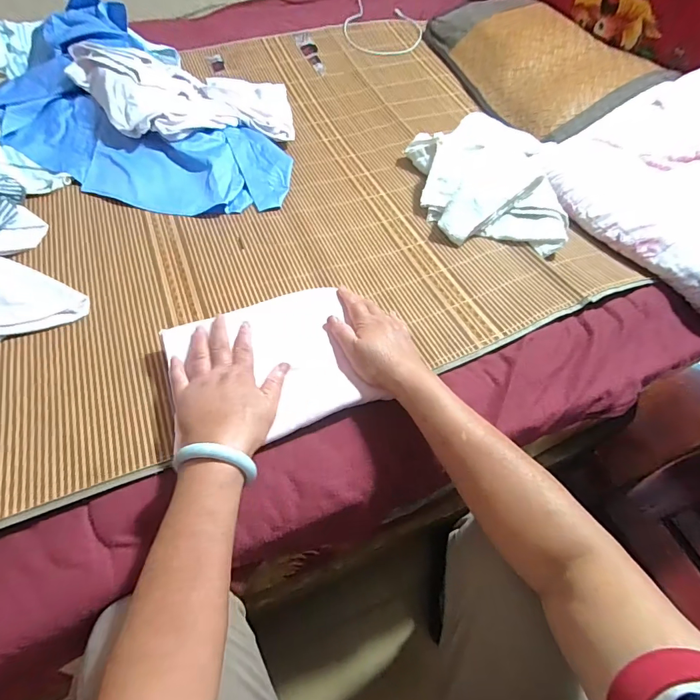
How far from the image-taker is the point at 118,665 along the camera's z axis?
0.970 feet

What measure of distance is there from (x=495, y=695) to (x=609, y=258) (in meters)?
0.585

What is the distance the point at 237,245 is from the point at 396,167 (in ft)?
1.186

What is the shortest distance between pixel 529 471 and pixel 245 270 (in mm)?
464

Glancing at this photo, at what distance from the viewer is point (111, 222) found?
65.6 centimetres

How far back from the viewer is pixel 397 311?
23.45 inches

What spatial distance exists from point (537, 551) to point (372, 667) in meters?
0.534

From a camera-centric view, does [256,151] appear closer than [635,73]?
Yes

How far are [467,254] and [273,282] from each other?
30.5 centimetres

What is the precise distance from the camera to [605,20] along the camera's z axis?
0.964 m

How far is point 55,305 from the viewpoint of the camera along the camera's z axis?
0.543 metres

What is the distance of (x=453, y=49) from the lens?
1.045m

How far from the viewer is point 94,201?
0.685 meters

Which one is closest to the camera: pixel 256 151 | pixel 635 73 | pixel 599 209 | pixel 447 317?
pixel 447 317

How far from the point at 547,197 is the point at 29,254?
31.14 inches

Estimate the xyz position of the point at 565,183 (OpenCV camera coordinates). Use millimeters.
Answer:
(363, -282, 714)

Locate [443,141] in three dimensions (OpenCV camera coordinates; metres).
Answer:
(0.165, -0.370, 0.752)

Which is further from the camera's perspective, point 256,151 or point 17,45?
point 17,45

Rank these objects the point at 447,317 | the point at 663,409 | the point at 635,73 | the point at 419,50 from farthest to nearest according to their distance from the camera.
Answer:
the point at 419,50 → the point at 635,73 → the point at 447,317 → the point at 663,409

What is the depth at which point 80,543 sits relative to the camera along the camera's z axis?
1.301ft

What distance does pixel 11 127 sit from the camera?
74.3cm

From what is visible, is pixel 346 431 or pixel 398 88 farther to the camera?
pixel 398 88

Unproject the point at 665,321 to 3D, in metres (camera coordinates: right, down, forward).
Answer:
(0.444, -0.040, 0.595)
